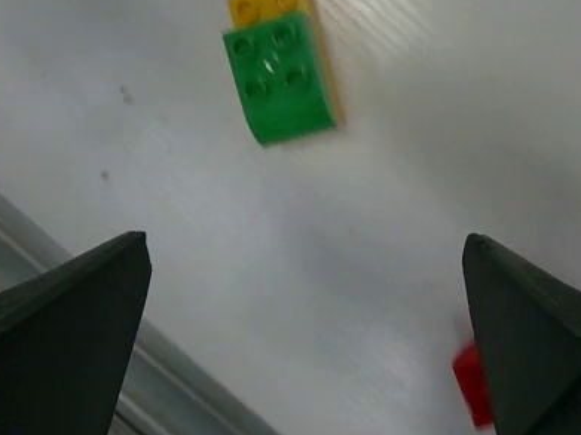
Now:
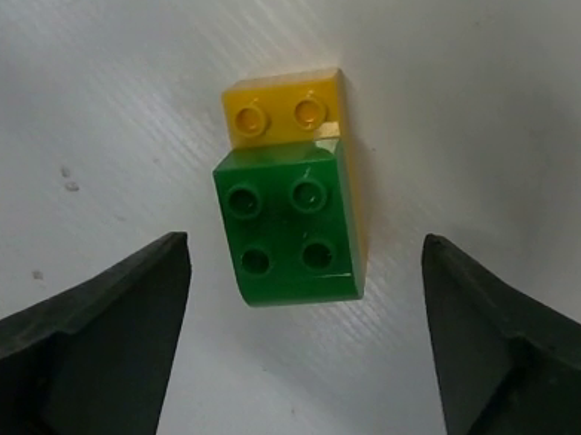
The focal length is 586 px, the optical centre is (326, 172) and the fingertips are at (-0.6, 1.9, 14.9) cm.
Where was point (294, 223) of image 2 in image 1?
[277, 58]
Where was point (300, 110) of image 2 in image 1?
out of view
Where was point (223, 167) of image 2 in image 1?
[228, 33]
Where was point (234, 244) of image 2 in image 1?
[237, 77]
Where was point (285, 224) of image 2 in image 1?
[271, 59]
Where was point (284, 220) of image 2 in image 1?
[270, 57]
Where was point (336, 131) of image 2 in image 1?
[303, 10]
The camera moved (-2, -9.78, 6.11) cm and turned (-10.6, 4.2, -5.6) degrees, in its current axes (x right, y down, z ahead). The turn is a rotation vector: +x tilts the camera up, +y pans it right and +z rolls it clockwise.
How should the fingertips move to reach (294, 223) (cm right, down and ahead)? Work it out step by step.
In image 1: (277, 58)
Lens distortion: small
With the camera's turn undone = (277, 58) rotated by (10.6, -4.2, 5.6) degrees = (247, -68)
Shift in y = -68 − 223 = -291 px
Pixels from centre = -68 − 172 = -240 px
Depth = (focal length × move down − pixels from centre × move ahead) / shift = (586 × (-9.78) − (-240) × 6.11) / (-291) = (-5731.08 − (-1466.4)) / (-291) = -4264.68 / (-291) = 14.7 cm
Right of the camera = (x − centre x) × depth / focal length = (294 − 326) × 14.7 / 586 = -0.8 cm
Down from the camera = (y − centre y) × depth / focal length = (223 − 172) × 14.7 / 586 = 1.3 cm
Offset = (right, down, depth) − fingertips = (-0.8, 1.3, 14.7) − (-0.6, 1.9, 14.9) = (-0.2, -0.6, -0.2) cm
Is that point where the fingertips would close? yes
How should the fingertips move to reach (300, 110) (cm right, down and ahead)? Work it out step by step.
In image 1: out of view, so can't triangulate
Estimated depth ≈ 15.5 cm
Right of the camera = (x − centre x) × depth / focal length = (300 − 326) × 15.5 / 586 = -0.7 cm
Down from the camera = (y − centre y) × depth / focal length = (110 − 172) × 15.5 / 586 = -1.6 cm
Offset = (right, down, depth) − fingertips = (-0.7, -1.6, 15.5) − (-0.6, 1.9, 14.9) = (-0.1, -3.5, 0.6) cm
Is that point where the fingertips would close? no
